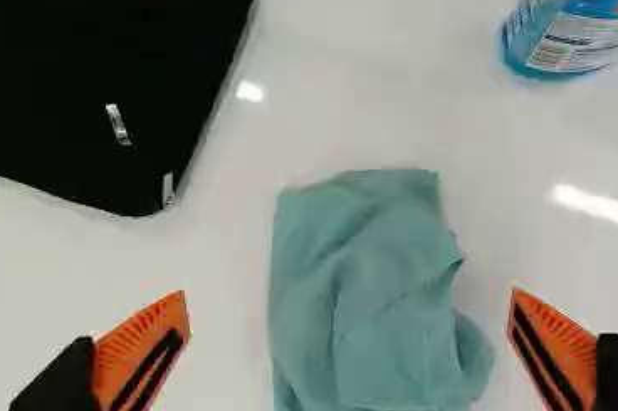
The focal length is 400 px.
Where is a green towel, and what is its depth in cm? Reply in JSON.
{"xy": [373, 346], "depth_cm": 29.1}
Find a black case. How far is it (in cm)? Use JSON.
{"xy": [37, 20], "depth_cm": 35.6}
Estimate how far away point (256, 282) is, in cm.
34.8
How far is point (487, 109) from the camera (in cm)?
38.1
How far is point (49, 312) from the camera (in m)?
0.340
